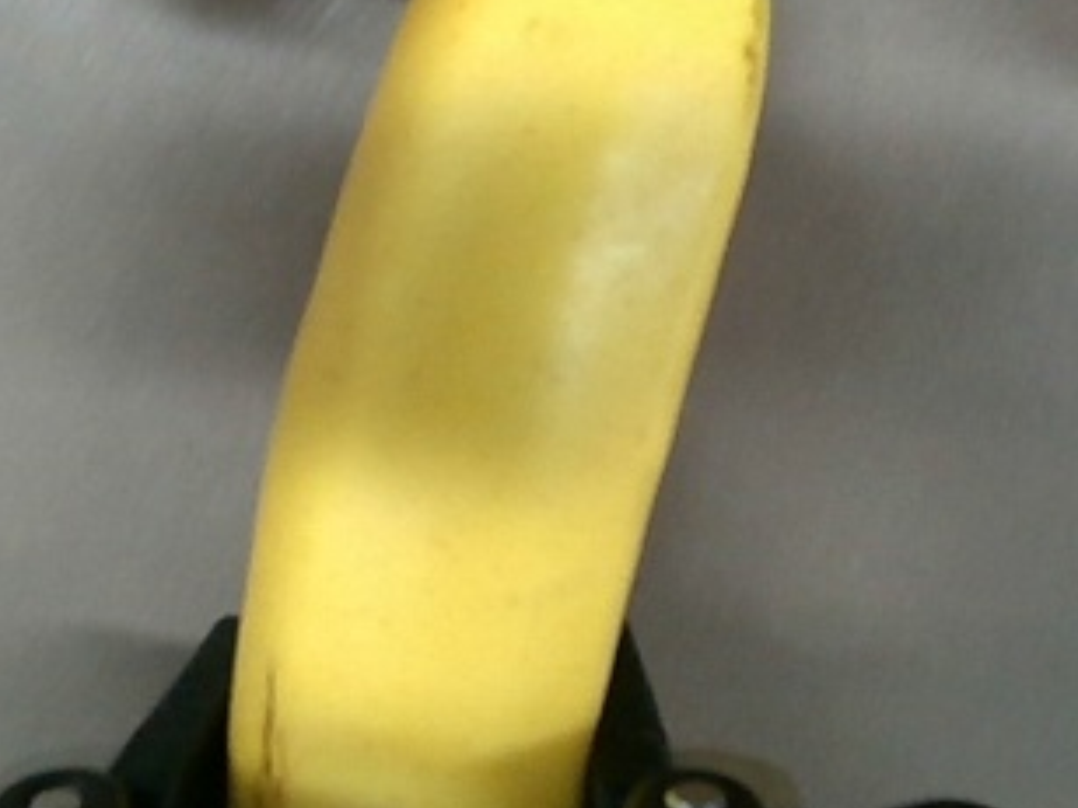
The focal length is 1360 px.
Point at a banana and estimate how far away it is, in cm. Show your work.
Position in the image: (554, 145)
Edge pixels: (289, 376), (664, 461)
Size in the image = sqrt((664 - 289)^2 + (461 - 376)^2) = 385 px
Real size ≈ 3.6 cm
Depth = focal length * real size / size in the image = 1360 * 3.6 / 385 = 12.7 cm
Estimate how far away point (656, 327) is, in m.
0.123
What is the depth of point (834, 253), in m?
0.158
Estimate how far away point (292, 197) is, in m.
0.158
